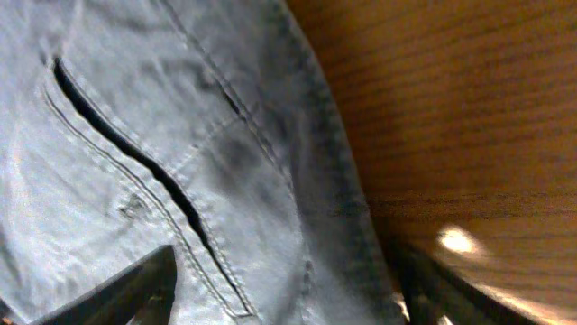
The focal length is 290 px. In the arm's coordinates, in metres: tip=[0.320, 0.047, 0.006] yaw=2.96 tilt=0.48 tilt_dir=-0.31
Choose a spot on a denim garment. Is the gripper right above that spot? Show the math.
Denim garment: at (195, 162)
Going straight down, the gripper lands at: (302, 246)
Offset right in the picture ≈ -0.048 m
Offset up in the picture ≈ 0.024 m
Picture right, in the arm's axes = (cos(yaw), sin(yaw)) = (cos(2.96), sin(2.96)) = (-0.984, 0.181)
Picture up, in the arm's axes = (-sin(yaw), cos(yaw)) = (-0.181, -0.984)
Move = offset right · picture right + offset up · picture up = -0.048 · (-0.984, 0.181) + 0.024 · (-0.181, -0.984) = (0.043, -0.032) m
New position = tip + move = (0.320, 0.047) + (0.043, -0.032) = (0.363, 0.015) m
Distance to move = √(0.043² + (-0.032)²) = 0.054 m
Lined up (within 0.02 m)? 0.054 ≥ 0.02, so no
